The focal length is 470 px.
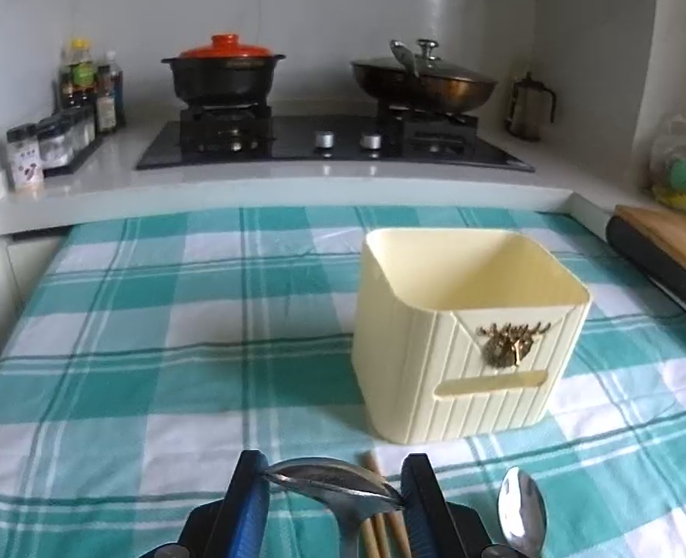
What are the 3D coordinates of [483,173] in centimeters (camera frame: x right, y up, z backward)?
(25.7, 19.9, -83.7)

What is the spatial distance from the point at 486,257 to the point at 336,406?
0.189 m

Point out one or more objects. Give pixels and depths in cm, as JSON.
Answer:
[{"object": "red-lidded pot", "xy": [225, 67], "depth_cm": 81.9}, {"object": "teal checked tablecloth", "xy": [152, 375], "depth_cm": 39.6}, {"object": "wok", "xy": [425, 82], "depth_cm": 85.7}, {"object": "cream square container", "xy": [467, 337], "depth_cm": 30.2}]

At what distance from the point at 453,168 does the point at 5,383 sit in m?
0.762

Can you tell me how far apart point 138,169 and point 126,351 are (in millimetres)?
432

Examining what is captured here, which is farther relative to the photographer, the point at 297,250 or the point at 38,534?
the point at 297,250

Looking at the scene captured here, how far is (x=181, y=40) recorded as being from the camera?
1056 millimetres

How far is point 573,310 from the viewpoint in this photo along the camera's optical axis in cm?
31.2

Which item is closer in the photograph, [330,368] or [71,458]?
[71,458]

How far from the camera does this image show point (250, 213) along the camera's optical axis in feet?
2.304

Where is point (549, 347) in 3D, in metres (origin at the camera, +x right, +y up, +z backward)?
(0.152, -0.046, -0.325)

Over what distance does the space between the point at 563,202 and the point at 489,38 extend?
670 millimetres

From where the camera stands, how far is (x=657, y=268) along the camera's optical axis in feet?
2.012

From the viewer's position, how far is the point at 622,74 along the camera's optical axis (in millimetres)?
895

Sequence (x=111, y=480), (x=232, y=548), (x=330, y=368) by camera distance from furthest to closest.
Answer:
(x=330, y=368) > (x=111, y=480) > (x=232, y=548)

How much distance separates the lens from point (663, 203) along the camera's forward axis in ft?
2.848

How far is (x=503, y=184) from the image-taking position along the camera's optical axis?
2.602ft

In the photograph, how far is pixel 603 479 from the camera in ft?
1.060
